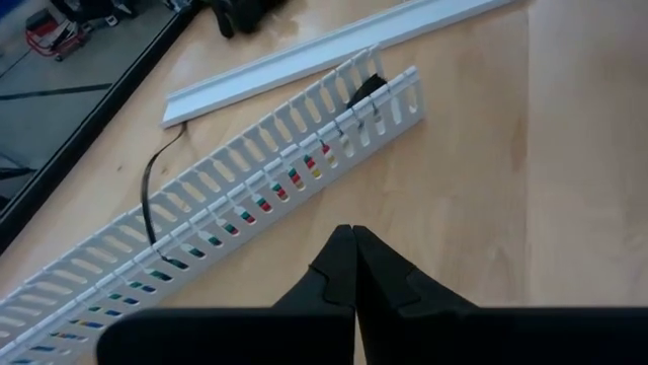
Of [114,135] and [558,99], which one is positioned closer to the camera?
[558,99]

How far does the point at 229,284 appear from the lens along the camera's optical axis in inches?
8.89

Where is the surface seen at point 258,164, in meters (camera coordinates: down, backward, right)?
(-0.016, -0.261, -0.054)

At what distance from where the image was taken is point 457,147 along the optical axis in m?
0.225

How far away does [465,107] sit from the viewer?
0.793ft

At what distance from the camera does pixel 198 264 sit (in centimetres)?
23.0

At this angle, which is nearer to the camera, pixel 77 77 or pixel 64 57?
pixel 77 77

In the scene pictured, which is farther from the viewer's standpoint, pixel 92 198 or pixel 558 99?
pixel 92 198

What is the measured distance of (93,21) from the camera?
10.160 feet

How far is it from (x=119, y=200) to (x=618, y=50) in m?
0.433

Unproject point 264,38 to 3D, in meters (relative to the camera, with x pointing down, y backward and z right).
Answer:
(-0.184, -0.408, -0.077)

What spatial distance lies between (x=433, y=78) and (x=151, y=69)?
40.6 centimetres

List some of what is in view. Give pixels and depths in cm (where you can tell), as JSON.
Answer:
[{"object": "cables", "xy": [295, 180]}, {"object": "black connector", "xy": [367, 87]}, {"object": "slotted rail", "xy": [218, 217], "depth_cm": 20.9}]

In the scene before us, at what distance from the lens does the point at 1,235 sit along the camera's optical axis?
0.345 metres

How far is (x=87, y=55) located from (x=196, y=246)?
3570mm

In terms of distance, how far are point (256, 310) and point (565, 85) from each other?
267 mm

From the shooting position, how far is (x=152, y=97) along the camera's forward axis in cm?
42.3

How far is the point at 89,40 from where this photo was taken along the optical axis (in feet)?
10.212
